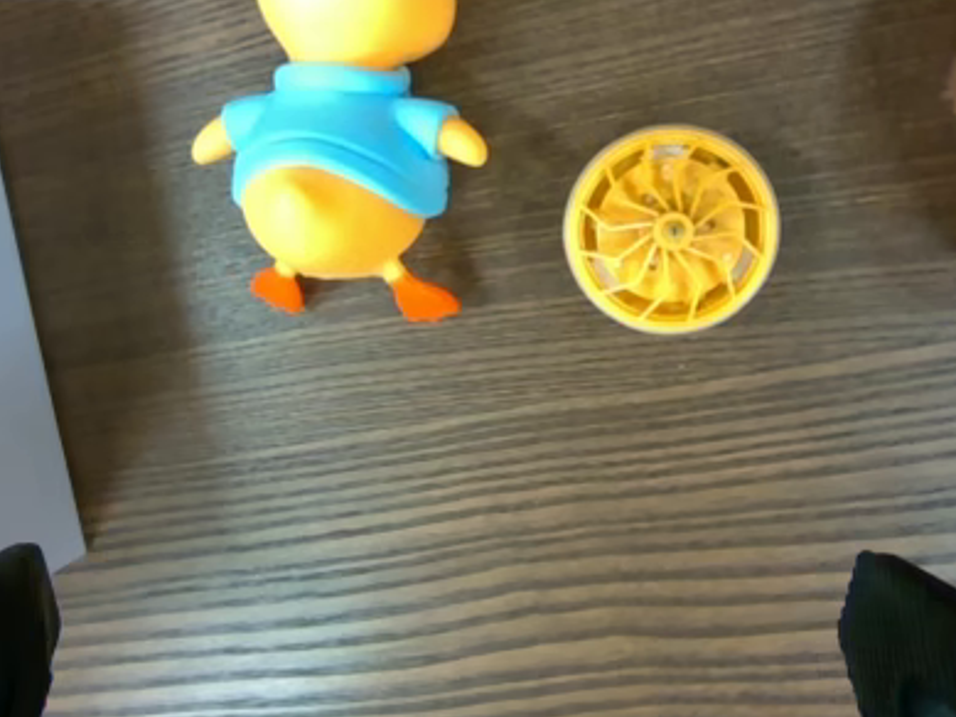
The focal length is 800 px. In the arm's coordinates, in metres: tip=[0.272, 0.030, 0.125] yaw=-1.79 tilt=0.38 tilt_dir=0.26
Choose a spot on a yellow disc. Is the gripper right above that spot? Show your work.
Yellow disc: at (672, 232)
Going straight down, the gripper lands at: (543, 372)
Error right in the image ≈ 0.033 m
Error up in the image ≈ 0.042 m
Image right, in the arm's axes = (cos(yaw), sin(yaw)) = (cos(-1.79), sin(-1.79)) = (-0.217, -0.976)
Image up, in the arm's axes = (-sin(yaw), cos(yaw)) = (0.976, -0.217)
Move = error right × image right + error up × image up = 0.033 × (-0.217, -0.976) + 0.042 × (0.976, -0.217) = (0.034, -0.041) m
Goal = tip + move = (0.272, 0.030) + (0.034, -0.041) = (0.306, -0.011) m
Distance to move = √(0.034² + (-0.041)²) = 0.053 m
Lined up (within 0.02 m)? 0.053 ≥ 0.02, so no
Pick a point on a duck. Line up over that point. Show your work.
Duck: at (342, 101)
Going straight down, the gripper lands at: (543, 372)
Error right in the image ≈ -0.049 m
Error up in the image ≈ 0.073 m
Image right, in the arm's axes = (cos(yaw), sin(yaw)) = (cos(-1.79), sin(-1.79)) = (-0.217, -0.976)
Image up, in the arm's axes = (-sin(yaw), cos(yaw)) = (0.976, -0.217)
Move = error right × image right + error up × image up = -0.049 × (-0.217, -0.976) + 0.073 × (0.976, -0.217) = (0.082, 0.032) m
Goal = tip + move = (0.272, 0.030) + (0.082, 0.032) = (0.354, 0.062) m
Distance to move = √(0.082² + 0.032²) = 0.088 m
Lined up before moving (within 0.02 m)? 0.088 ≥ 0.02, so no
